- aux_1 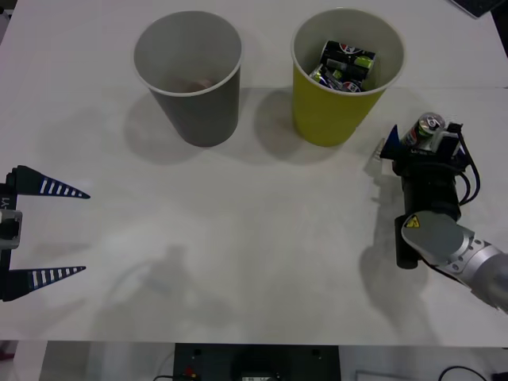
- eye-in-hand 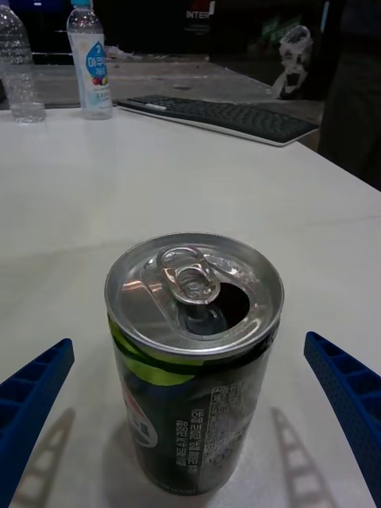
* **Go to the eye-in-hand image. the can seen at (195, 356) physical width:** 0.047m
